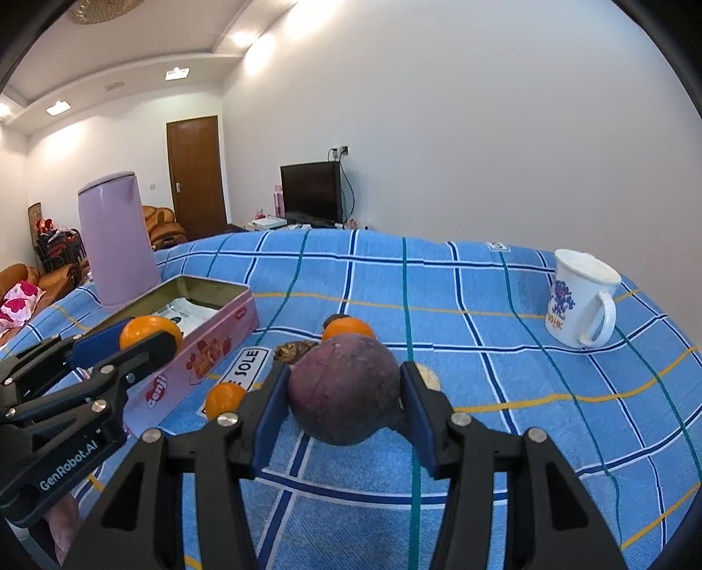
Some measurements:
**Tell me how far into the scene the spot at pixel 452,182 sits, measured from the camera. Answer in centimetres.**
120.6cm

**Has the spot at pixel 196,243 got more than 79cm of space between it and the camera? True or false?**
False

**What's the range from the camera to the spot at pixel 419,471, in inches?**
5.7in

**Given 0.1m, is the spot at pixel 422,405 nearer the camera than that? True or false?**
True

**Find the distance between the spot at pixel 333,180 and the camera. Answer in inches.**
67.4in

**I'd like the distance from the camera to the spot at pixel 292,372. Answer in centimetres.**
10.9cm

